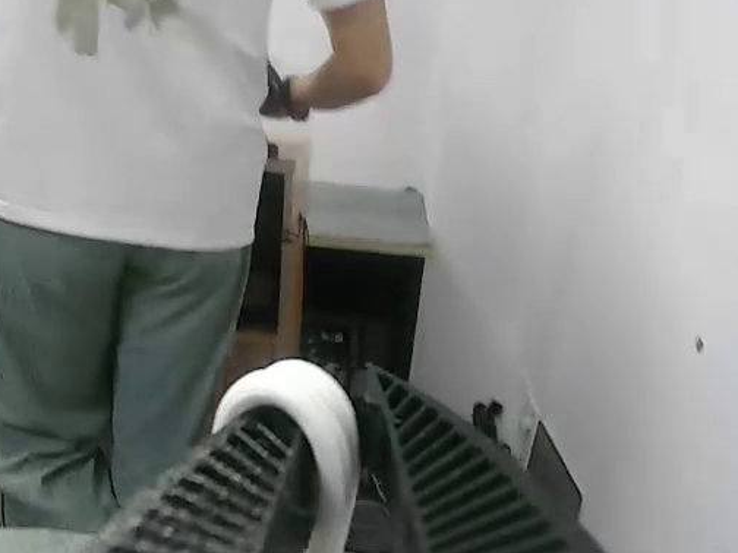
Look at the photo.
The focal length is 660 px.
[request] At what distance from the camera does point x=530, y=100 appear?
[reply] 1498 mm.
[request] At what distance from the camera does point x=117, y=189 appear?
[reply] 861 mm.
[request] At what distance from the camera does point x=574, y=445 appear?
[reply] 1298 mm.
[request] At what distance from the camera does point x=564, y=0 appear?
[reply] 1363 mm.
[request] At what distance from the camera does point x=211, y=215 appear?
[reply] 927 mm.
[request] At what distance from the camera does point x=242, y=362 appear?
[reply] 1412 mm.
